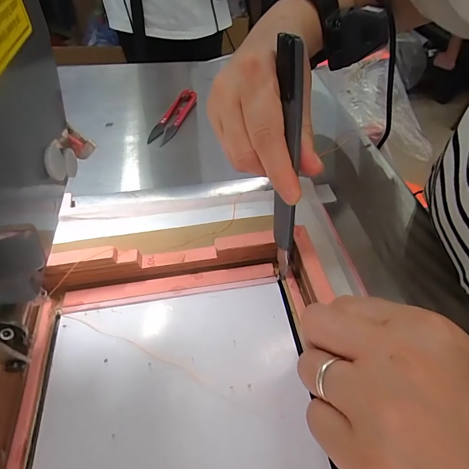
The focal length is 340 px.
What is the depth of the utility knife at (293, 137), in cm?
21.2
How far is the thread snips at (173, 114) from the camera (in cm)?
40.8
